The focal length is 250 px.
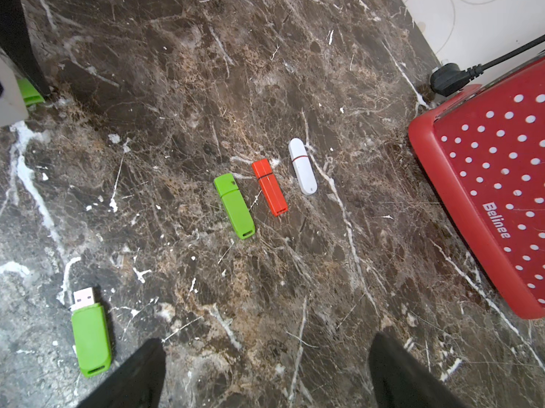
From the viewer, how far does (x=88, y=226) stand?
194 mm

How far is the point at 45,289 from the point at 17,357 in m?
0.041

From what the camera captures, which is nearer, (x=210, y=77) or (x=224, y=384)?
(x=224, y=384)

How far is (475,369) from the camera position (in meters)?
0.289

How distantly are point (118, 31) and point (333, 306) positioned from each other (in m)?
0.328

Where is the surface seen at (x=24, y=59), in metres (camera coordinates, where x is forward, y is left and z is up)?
(0.170, 0.171, 0.093)

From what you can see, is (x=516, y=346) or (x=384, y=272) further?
(x=516, y=346)

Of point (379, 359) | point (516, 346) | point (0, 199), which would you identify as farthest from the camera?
point (516, 346)

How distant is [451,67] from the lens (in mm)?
359

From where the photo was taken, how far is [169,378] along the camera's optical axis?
188 mm

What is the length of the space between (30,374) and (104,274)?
0.070m

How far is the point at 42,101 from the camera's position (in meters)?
0.203

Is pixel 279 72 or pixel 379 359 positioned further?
pixel 279 72

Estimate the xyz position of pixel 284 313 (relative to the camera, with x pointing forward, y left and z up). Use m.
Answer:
(0.230, -0.011, -0.095)

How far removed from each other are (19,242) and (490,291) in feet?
1.655

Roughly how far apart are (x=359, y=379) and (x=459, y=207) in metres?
0.223

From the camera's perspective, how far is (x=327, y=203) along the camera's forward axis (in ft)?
0.901

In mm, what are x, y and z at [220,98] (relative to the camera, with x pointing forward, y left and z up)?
(261, 54, 103)

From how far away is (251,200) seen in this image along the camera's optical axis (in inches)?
9.65

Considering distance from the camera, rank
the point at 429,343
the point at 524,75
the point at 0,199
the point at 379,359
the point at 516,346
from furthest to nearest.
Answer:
1. the point at 516,346
2. the point at 429,343
3. the point at 524,75
4. the point at 0,199
5. the point at 379,359

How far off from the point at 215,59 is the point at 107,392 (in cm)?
28.3

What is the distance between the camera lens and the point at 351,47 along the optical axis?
13.75 inches

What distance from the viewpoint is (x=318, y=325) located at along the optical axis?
0.238 m
